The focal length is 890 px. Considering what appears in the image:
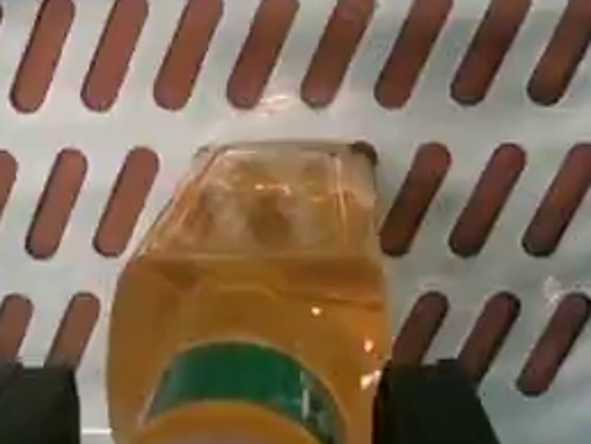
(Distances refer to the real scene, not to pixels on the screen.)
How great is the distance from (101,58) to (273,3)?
0.176 ft

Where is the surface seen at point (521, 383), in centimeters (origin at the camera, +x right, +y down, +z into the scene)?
(7.2, 5.0, 29.0)

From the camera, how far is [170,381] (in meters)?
0.15

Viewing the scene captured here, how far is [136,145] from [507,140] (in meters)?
0.11

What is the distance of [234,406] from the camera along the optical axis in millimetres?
143

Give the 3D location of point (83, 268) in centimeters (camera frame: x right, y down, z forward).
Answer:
(-6.7, 1.4, 28.3)

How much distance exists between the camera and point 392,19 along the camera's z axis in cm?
25.1

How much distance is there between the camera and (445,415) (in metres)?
0.12

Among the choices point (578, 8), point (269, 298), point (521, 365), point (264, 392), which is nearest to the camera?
point (264, 392)

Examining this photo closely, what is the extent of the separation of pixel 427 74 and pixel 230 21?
59 millimetres

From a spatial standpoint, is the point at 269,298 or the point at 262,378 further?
the point at 269,298

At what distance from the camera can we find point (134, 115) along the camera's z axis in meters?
0.26

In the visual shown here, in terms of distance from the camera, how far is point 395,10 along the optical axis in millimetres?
250

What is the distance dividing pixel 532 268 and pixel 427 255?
0.03 meters

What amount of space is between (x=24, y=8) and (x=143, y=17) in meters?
0.04

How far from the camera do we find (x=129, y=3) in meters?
0.25

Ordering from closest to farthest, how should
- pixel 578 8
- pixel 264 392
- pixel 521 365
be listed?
pixel 264 392
pixel 578 8
pixel 521 365

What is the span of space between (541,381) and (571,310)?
26 mm

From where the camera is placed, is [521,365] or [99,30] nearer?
[99,30]

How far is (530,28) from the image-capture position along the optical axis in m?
0.25

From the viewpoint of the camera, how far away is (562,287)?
0.907 ft

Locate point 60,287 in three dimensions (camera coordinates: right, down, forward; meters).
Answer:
(-0.075, 0.020, 0.285)

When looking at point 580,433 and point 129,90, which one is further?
point 580,433
